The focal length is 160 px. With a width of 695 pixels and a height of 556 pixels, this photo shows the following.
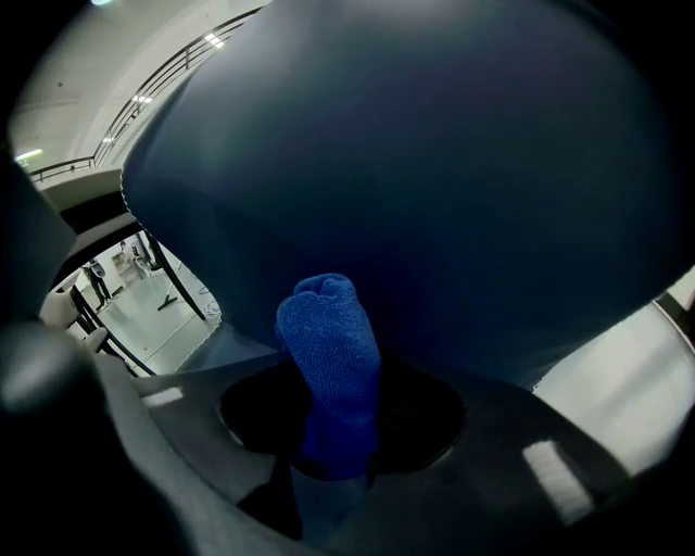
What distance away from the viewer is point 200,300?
1096 millimetres

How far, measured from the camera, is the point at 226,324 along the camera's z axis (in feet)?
0.625

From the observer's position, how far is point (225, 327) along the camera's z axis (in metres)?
0.189

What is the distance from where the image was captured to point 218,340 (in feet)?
0.583

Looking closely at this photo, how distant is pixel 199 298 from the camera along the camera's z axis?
1134mm
